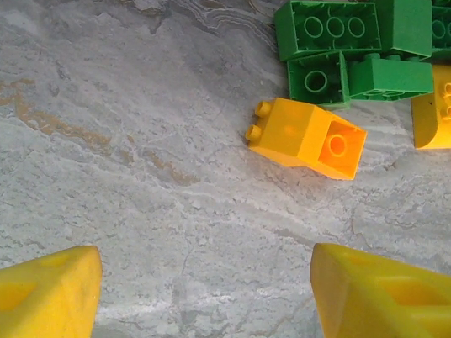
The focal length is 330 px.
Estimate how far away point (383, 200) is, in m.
0.228
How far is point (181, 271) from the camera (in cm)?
18.4
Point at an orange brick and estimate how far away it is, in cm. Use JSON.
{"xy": [305, 139], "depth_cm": 17.8}
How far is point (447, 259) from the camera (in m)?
0.240
